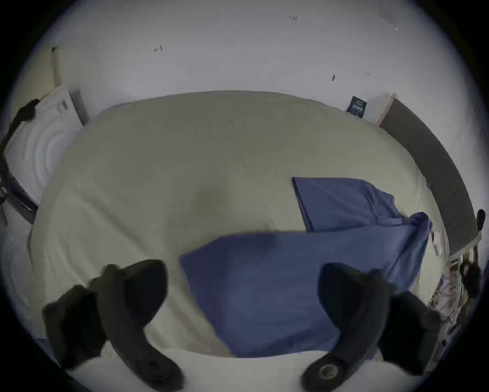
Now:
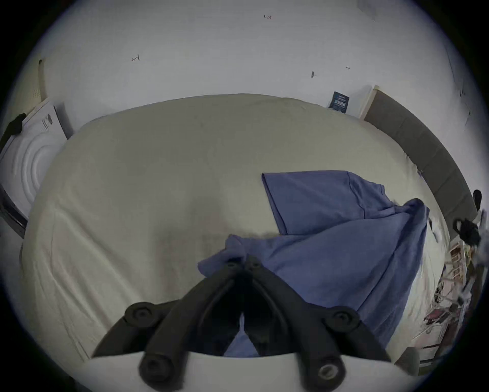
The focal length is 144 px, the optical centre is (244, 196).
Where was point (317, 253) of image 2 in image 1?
[335, 250]
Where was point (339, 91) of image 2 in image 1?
[358, 96]
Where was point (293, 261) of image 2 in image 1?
[316, 256]
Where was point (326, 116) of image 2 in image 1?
[344, 121]
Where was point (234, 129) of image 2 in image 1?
[263, 130]
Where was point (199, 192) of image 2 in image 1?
[236, 190]
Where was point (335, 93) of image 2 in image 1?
[354, 98]
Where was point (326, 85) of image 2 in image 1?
[345, 89]
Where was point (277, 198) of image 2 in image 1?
[305, 201]
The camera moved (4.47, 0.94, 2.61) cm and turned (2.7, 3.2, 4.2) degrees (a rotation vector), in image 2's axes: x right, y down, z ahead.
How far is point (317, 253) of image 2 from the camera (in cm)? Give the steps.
Same point in image 1: (335, 250)
Lens distortion: too large to triangulate
Depth by eye ≈ 18.2 cm
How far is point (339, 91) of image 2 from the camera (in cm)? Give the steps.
Same point in image 1: (358, 96)
Lens distortion: too large to triangulate
Depth by eye ≈ 69.5 cm
